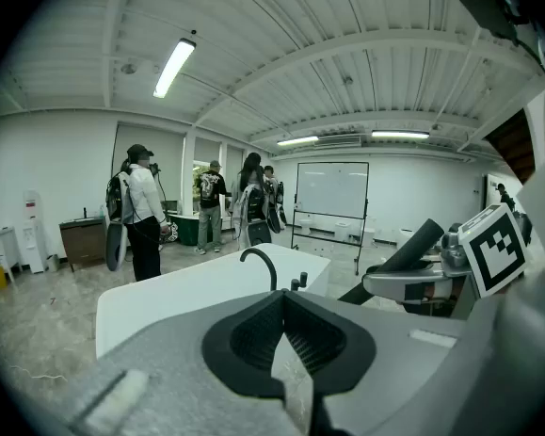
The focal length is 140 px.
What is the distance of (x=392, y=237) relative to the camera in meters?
3.078

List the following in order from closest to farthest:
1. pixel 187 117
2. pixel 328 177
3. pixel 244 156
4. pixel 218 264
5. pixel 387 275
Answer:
pixel 387 275 → pixel 218 264 → pixel 328 177 → pixel 187 117 → pixel 244 156

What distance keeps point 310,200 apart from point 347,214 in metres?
0.668

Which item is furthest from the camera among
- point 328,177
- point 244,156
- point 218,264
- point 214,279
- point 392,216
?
point 244,156

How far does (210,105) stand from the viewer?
2224mm

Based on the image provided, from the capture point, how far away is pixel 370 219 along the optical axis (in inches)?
127.60

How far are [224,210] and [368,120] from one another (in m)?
4.042

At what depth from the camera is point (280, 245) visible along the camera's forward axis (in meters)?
3.090

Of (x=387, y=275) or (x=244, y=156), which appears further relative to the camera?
(x=244, y=156)

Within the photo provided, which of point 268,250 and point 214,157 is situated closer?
point 268,250

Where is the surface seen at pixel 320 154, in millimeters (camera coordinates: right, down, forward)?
(1439, -1936, 4003)

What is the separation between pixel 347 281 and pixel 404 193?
118.85 inches

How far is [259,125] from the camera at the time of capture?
324.5 centimetres

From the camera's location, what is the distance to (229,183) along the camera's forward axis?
13.109 ft

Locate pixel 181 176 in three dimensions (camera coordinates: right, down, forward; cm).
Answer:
(-213.3, -97.4, 298.9)

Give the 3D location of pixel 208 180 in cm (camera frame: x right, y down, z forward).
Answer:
(-107.2, -63.3, 226.0)

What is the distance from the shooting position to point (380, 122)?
7.313 ft

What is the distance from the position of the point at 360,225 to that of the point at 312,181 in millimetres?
2137

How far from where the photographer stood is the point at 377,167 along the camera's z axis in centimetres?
315.2

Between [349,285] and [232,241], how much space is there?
2526 mm

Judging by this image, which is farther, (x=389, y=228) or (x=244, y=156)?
(x=244, y=156)

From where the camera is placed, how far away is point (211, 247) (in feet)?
8.810

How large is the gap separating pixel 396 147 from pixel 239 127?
422.3 cm
